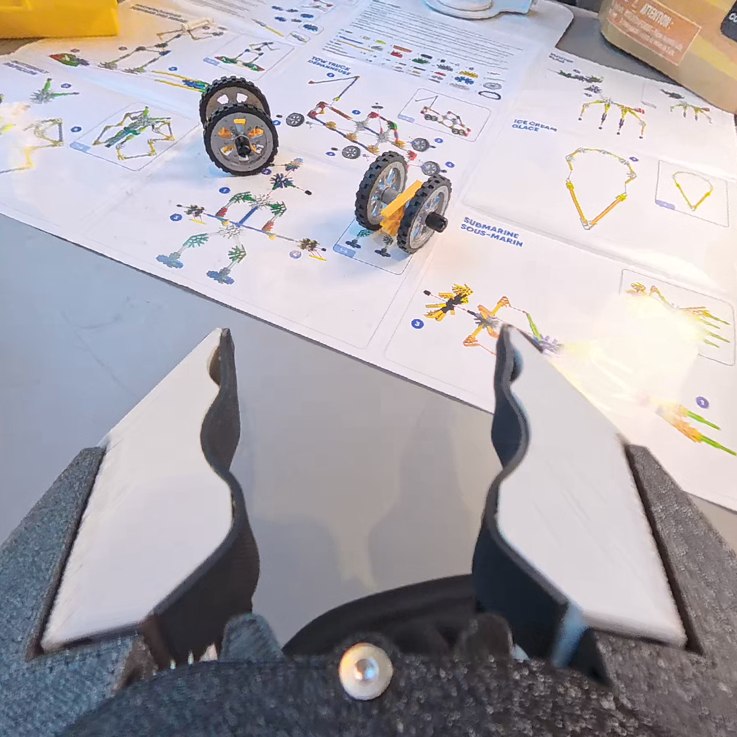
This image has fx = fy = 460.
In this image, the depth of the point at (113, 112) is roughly 13 inches.
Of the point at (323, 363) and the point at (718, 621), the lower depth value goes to the point at (718, 621).
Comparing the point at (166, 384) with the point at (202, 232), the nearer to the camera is the point at (166, 384).
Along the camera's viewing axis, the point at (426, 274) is 11 inches out.
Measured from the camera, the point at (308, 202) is 12 inches away.
